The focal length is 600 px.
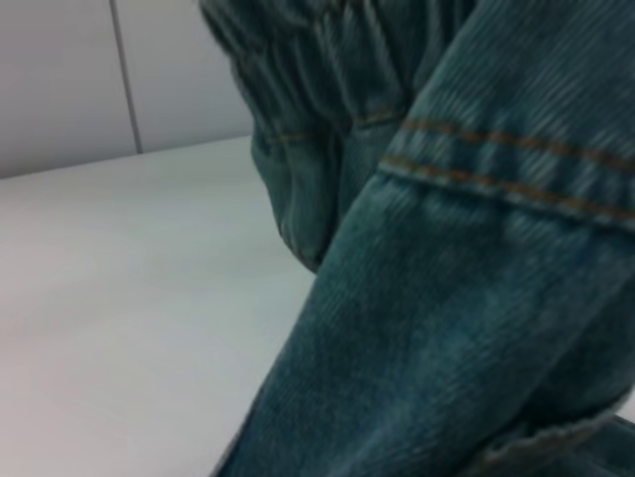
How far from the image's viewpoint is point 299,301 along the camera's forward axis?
387 mm

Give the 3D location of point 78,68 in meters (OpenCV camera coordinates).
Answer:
(-0.264, -0.185, 0.655)

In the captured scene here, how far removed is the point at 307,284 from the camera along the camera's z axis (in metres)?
0.41

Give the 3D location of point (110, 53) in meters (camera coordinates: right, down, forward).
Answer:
(-0.233, -0.204, 0.664)

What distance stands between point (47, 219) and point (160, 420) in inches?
12.15

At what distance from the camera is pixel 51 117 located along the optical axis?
66.1 centimetres

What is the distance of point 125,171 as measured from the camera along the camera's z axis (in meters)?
0.65

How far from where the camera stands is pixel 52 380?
12.79 inches

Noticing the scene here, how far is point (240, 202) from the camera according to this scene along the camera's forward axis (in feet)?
1.81

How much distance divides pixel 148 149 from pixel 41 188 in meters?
0.15

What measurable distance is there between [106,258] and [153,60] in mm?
321

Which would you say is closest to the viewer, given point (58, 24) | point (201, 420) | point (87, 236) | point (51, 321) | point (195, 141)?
point (201, 420)

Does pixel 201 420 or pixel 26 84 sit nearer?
pixel 201 420

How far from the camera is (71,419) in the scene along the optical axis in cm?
29.6

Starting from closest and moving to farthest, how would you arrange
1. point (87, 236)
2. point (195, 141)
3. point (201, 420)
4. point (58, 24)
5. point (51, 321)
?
point (201, 420), point (51, 321), point (87, 236), point (58, 24), point (195, 141)

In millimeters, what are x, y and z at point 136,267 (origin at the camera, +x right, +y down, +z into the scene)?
(-137, 20, 441)

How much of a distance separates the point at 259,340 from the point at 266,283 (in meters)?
0.07

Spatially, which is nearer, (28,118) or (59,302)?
(59,302)

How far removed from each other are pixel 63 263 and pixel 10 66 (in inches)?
11.43

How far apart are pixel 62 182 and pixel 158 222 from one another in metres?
0.17

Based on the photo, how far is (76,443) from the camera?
11.06 inches

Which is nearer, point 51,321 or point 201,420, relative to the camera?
point 201,420

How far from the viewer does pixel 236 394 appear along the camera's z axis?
0.31 meters
